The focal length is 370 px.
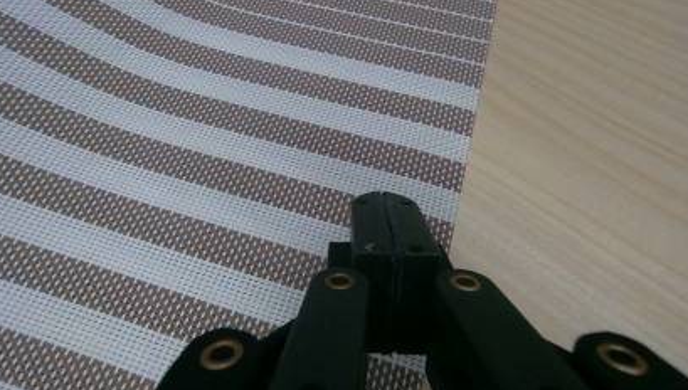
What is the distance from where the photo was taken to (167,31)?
0.503 feet

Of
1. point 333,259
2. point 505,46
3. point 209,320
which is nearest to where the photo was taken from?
point 333,259

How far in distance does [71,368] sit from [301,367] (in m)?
0.093

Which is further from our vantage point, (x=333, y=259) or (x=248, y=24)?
(x=248, y=24)

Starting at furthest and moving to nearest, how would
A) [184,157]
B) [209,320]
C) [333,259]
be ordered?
[184,157] → [209,320] → [333,259]

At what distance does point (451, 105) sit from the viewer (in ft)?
0.458

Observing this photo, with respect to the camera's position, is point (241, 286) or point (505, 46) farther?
point (505, 46)

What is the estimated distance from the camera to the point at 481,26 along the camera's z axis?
156 mm

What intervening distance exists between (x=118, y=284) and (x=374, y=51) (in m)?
0.125

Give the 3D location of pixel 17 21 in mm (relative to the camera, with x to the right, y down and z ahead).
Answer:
(-139, -74, 155)

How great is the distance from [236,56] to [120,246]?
0.276 feet

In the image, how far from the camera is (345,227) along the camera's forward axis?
0.120 meters

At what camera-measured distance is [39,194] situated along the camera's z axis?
12.4cm

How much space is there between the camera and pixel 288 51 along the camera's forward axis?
5.88 inches

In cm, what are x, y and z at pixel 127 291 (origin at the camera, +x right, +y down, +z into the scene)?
(-6.7, 3.0, 11.2)

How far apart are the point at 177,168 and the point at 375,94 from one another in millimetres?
78

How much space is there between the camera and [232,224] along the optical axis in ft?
0.396

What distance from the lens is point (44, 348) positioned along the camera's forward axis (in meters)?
0.105

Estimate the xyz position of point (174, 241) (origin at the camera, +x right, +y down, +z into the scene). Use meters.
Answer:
(-0.055, 0.015, 0.118)

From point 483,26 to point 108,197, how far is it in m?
0.162

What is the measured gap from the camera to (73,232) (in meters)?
0.119

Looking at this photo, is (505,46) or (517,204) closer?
(517,204)
